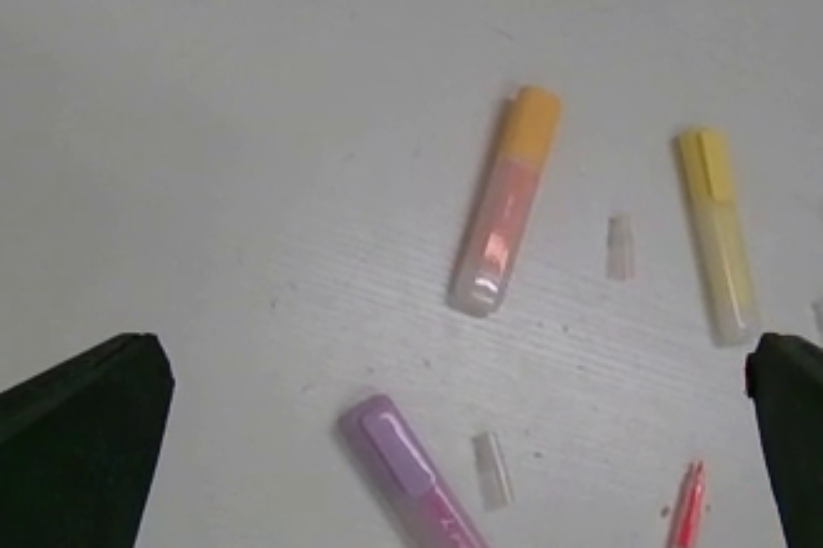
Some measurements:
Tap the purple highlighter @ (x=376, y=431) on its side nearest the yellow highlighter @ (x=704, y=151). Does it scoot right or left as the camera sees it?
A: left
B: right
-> A
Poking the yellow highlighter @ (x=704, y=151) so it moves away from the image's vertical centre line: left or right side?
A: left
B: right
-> A
